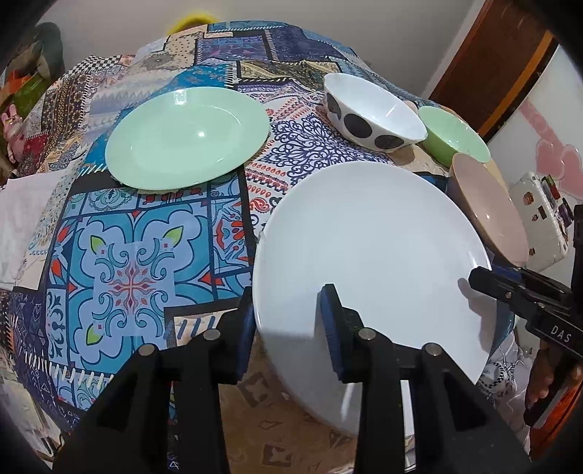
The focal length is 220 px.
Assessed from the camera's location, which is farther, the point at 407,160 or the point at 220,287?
the point at 407,160

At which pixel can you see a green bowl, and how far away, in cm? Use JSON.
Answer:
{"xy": [456, 135], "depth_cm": 29.3}

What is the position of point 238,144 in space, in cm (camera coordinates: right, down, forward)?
(-5.2, -8.9, 20.3)

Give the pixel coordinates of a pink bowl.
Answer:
[488,208]

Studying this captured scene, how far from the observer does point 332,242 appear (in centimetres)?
14.2

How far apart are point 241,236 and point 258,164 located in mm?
72

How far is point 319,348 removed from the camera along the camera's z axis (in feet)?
0.332

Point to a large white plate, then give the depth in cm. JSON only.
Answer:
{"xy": [368, 263], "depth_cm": 14.6}

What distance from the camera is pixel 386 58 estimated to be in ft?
4.239

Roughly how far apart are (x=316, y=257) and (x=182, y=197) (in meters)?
0.121

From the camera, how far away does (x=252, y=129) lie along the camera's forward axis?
0.707ft

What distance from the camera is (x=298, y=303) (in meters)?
0.113

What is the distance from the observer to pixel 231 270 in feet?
0.487

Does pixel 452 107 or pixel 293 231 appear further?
pixel 452 107

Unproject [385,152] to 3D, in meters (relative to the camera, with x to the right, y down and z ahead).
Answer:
(0.111, -0.099, 0.236)

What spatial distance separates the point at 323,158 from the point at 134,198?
175 mm

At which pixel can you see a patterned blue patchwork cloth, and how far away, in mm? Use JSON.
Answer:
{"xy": [128, 263], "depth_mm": 136}

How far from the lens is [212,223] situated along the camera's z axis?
6.46 inches

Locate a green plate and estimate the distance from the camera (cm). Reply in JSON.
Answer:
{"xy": [186, 139], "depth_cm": 20.4}

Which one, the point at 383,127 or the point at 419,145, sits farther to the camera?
the point at 419,145

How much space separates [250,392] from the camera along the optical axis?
108 mm

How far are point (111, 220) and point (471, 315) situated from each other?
30.9 centimetres
